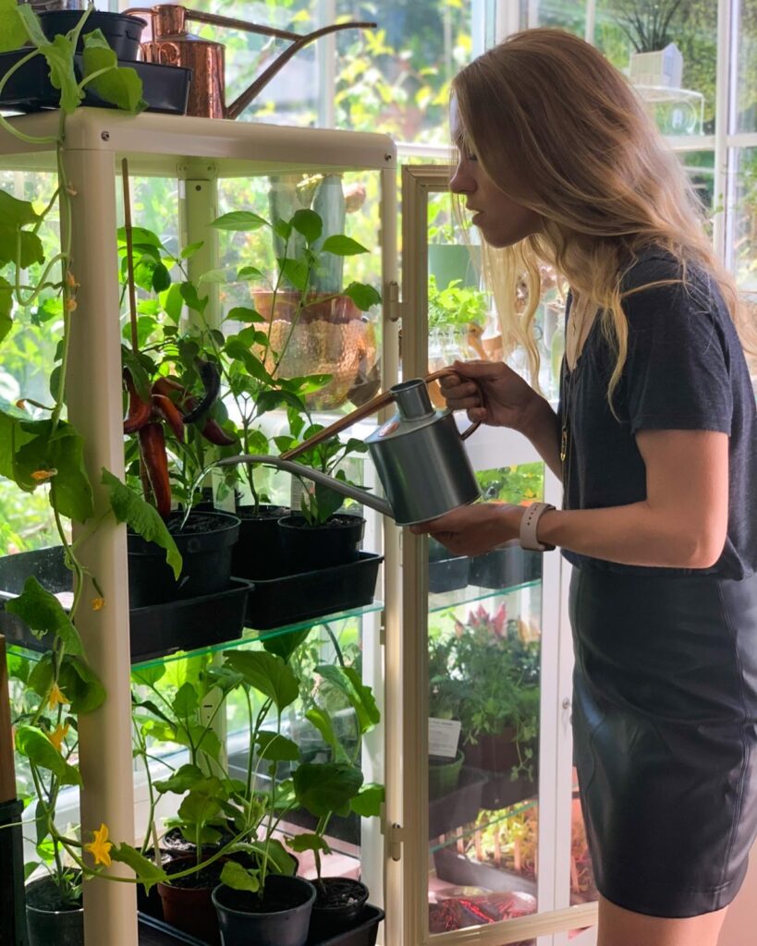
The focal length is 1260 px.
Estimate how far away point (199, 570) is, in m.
1.461
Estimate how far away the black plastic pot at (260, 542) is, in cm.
163.5
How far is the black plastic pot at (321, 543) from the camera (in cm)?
166.2
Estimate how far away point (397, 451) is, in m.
1.455
